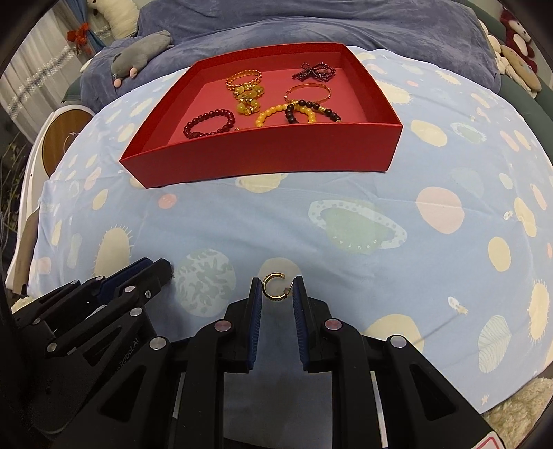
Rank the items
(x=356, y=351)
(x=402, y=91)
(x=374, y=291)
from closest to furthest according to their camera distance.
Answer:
(x=356, y=351) < (x=374, y=291) < (x=402, y=91)

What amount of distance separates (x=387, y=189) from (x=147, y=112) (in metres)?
0.405

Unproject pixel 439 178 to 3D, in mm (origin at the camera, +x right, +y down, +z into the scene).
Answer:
(147, -49, 150)

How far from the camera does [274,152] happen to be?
15.2 cm

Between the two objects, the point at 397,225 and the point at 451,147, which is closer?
the point at 397,225

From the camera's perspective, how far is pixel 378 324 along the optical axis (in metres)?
0.116

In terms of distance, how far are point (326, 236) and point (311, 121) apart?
12.3 cm

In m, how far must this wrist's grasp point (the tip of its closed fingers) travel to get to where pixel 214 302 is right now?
0.047

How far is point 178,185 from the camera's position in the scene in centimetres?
19.0

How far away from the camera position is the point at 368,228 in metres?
0.144

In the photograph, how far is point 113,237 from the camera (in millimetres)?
179

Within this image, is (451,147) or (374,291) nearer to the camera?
(374,291)

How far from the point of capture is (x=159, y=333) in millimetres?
132

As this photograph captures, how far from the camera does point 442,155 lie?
16.1 cm

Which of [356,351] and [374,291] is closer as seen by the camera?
[356,351]

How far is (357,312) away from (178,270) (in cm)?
13.3

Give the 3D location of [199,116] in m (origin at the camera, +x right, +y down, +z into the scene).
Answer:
(-0.099, -0.147, 0.230)

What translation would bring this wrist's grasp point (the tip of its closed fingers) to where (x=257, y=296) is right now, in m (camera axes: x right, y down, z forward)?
(-0.011, -0.005, -0.027)

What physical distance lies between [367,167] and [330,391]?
0.543 ft

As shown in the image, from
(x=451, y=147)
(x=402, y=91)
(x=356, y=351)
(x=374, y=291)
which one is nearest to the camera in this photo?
(x=356, y=351)

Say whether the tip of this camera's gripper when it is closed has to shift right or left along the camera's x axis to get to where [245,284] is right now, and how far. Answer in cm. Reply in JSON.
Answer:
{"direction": "left", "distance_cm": 2.3}

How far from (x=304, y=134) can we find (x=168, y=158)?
0.113 m

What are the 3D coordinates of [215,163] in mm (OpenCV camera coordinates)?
(-51, -57, 164)

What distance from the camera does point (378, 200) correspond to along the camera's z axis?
0.151 metres

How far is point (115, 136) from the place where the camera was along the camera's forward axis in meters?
0.287

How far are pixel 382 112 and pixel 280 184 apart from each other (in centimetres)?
11.0

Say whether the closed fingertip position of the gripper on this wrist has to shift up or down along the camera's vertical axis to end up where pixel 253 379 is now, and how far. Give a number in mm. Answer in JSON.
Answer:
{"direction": "down", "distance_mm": 56}
